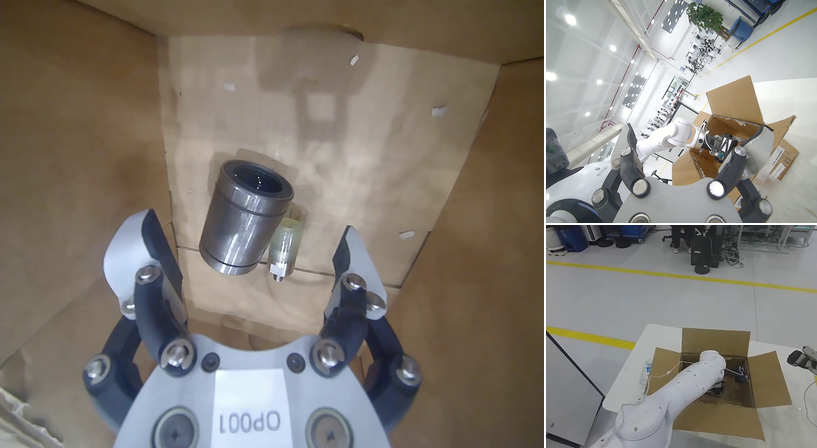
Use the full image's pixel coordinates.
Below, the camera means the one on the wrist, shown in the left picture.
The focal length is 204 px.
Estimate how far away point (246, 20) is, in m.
0.104
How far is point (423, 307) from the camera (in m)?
0.152
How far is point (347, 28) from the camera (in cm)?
10.1
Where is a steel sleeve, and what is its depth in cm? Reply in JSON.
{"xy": [245, 216], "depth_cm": 12.2}
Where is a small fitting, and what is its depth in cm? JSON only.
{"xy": [286, 248], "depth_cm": 16.7}
